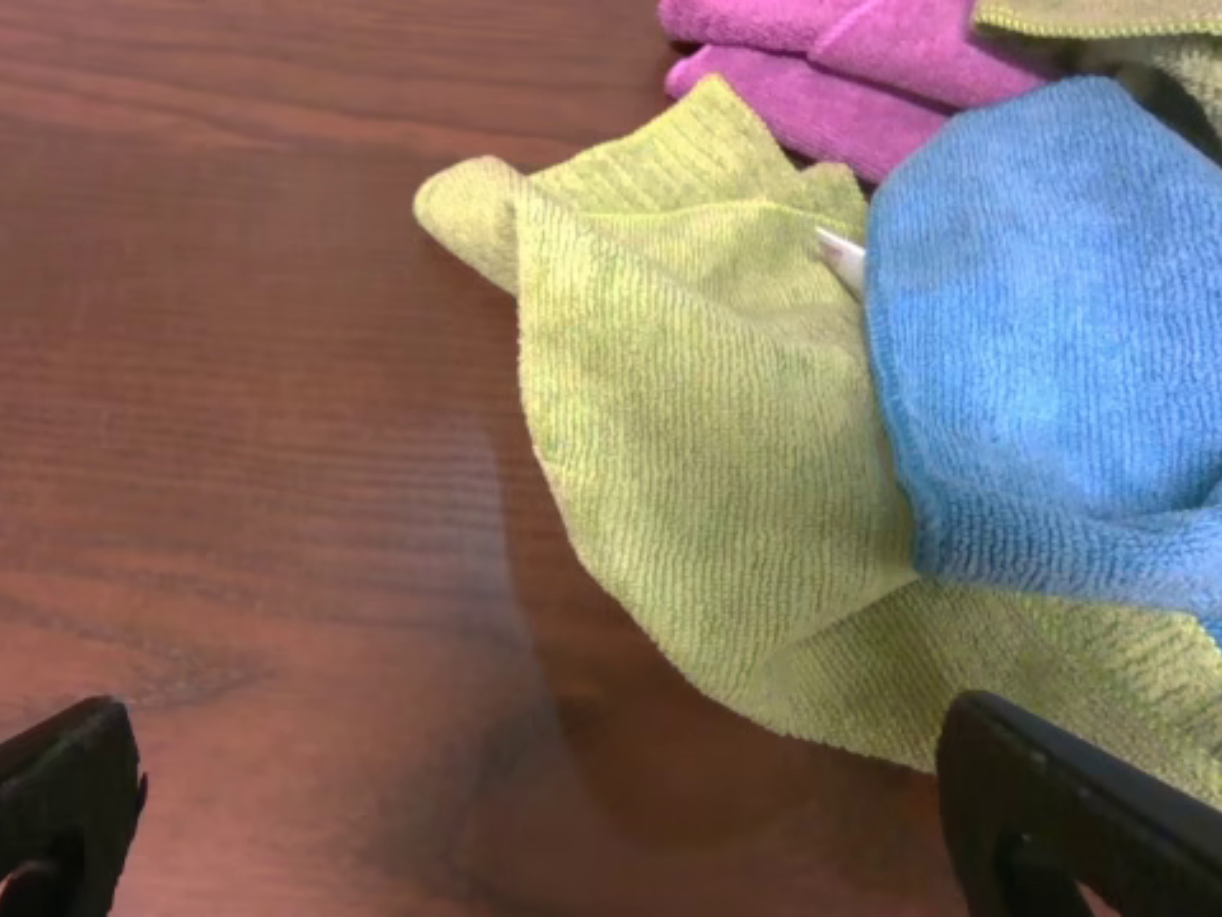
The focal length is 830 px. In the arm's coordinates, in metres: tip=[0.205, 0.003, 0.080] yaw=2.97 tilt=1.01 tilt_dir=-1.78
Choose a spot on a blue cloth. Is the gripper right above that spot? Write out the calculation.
Blue cloth: pixel (1111, 378)
Spot straight below the gripper: (501, 865)
Gap right in the image ≈ 0.131 m
Gap up in the image ≈ 0.092 m
Image right, in the arm's axes = (cos(yaw), sin(yaw)) = (cos(2.97), sin(2.97)) = (-0.985, 0.171)
Image up, in the arm's axes = (-sin(yaw), cos(yaw)) = (-0.171, -0.985)
Move = gap right · image right + gap up · image up = 0.131 · (-0.985, 0.171) + 0.092 · (-0.171, -0.985) = (-0.145, -0.068) m
Target = tip + move = (0.205, 0.003) + (-0.145, -0.068) = (0.060, -0.065) m
Distance to move = √((-0.145)² + (-0.068)²) = 0.160 m
Lined up (within 0.02 m)? 0.160 ≥ 0.02, so no
